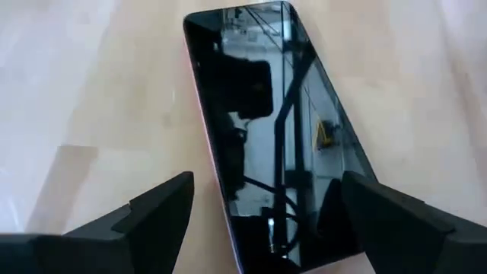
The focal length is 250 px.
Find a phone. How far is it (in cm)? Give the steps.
Location: (284, 144)
Edge pixels: (211, 151), (347, 119)
Span in pixels = √((347 - 211)² + (151 - 119)²) = 140 px
True span ≈ 6.8 cm
Depth = focal length × true span / span in pixels = 250 × 6.8 / 140 = 12.1 cm
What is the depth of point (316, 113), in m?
0.122
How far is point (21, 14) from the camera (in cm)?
15.0
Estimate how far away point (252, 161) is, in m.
0.112
